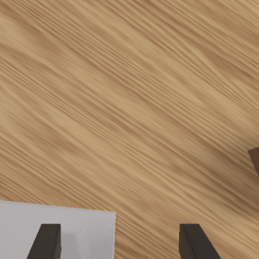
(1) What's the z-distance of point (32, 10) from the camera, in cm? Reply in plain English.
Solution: From the viewpoint of this photo, point (32, 10) is 24.5 centimetres away.
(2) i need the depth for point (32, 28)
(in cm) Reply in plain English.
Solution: From the lens, point (32, 28) is about 24.3 centimetres away.
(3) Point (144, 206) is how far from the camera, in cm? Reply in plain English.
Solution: The estimated depth of point (144, 206) from the camera is 23.9 centimetres.
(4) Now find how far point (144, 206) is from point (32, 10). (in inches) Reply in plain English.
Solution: Going straight from point (32, 10) to point (144, 206) covers 4.5 inches.
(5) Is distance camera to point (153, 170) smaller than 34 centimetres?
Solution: yes
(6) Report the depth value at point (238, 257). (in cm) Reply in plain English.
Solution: Point (238, 257) lies at roughly 25.0 centimetres from the camera.
